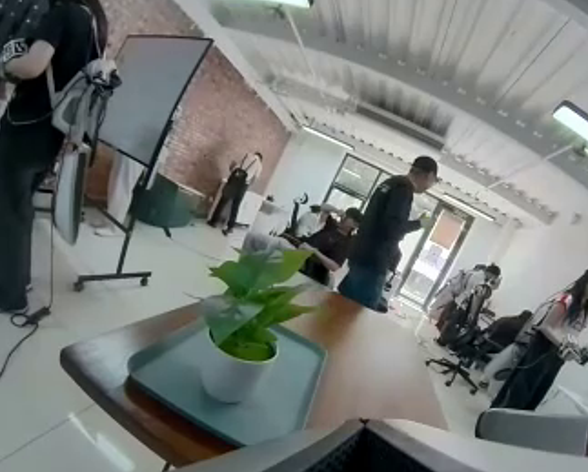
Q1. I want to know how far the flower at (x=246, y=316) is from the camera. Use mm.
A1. 319 millimetres

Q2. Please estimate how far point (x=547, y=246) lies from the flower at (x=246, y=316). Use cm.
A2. 524.5 centimetres

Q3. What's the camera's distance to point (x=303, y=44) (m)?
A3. 3.181 metres

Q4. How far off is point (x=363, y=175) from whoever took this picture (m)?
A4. 5.192 metres

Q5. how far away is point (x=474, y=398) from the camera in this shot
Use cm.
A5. 223.9 centimetres

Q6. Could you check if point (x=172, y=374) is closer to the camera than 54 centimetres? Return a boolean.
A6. true

